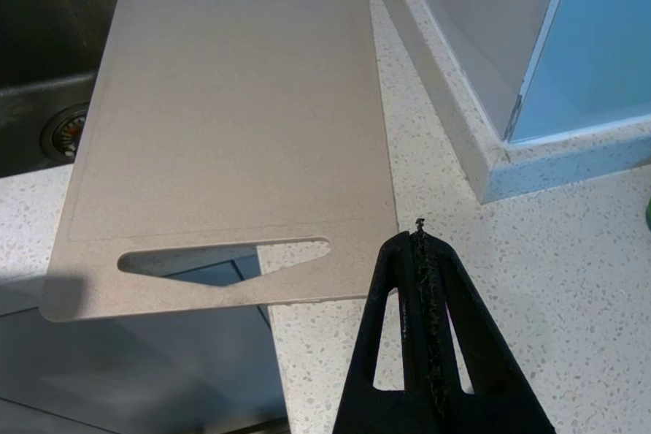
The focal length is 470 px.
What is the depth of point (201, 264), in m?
0.344
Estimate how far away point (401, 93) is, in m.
0.391
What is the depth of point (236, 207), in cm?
35.0
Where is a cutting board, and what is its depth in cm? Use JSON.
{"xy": [230, 124], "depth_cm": 38.4}
